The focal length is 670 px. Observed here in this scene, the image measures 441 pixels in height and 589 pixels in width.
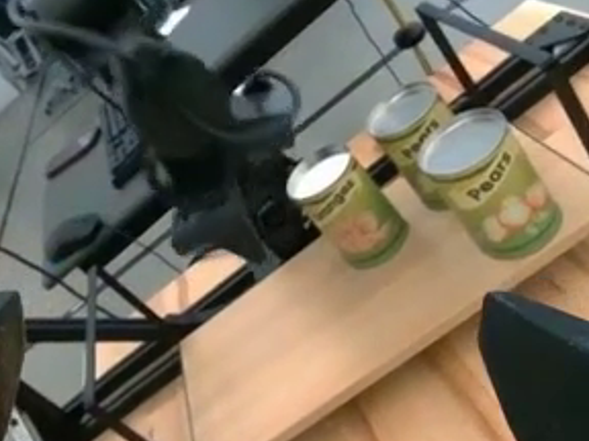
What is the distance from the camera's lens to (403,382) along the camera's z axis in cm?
57.8

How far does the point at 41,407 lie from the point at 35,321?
0.118 meters

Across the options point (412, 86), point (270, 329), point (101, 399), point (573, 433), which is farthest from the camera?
point (101, 399)

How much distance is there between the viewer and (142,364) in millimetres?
796

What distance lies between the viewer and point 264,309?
0.679m

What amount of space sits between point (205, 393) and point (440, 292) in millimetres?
245

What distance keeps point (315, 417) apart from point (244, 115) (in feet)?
0.826

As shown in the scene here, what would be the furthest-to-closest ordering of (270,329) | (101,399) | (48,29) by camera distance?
1. (101,399)
2. (270,329)
3. (48,29)

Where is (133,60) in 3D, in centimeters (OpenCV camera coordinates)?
(-10.4, -10.4, 41.7)

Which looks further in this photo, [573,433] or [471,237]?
[471,237]

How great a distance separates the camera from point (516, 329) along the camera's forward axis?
104 mm

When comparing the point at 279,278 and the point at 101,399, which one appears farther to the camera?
the point at 101,399

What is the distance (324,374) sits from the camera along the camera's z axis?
22.52 inches

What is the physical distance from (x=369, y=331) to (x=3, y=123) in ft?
18.912

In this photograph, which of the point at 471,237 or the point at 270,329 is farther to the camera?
the point at 270,329

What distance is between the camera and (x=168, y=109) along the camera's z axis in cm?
44.0

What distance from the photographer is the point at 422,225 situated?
0.626 meters

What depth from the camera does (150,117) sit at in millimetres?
439

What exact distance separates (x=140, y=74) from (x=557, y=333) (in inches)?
14.49

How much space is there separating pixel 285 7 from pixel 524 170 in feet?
1.940

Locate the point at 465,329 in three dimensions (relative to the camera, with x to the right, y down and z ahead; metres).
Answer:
(0.139, 0.091, 0.581)

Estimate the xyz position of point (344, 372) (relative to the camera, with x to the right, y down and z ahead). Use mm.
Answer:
(39, 125, 560)

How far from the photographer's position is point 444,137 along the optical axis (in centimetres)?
52.0
